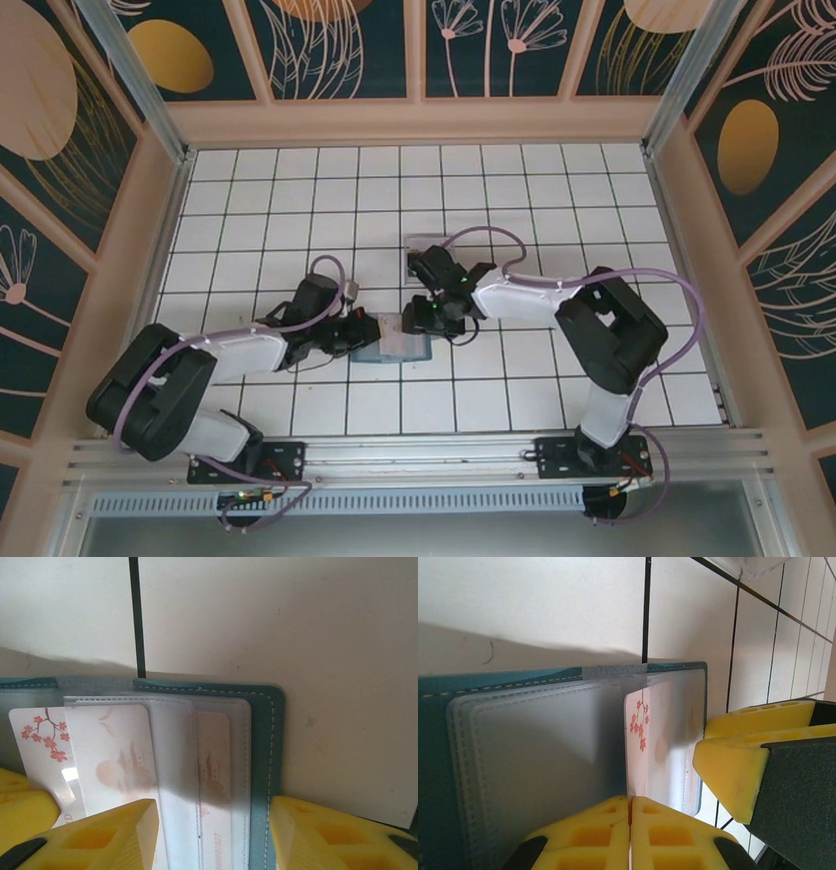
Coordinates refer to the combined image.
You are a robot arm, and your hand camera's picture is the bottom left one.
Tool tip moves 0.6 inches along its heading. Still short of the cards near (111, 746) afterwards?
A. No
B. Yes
B. Yes
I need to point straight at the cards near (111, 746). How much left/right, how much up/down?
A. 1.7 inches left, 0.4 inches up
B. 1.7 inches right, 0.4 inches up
A. 1.7 inches left, 0.4 inches up
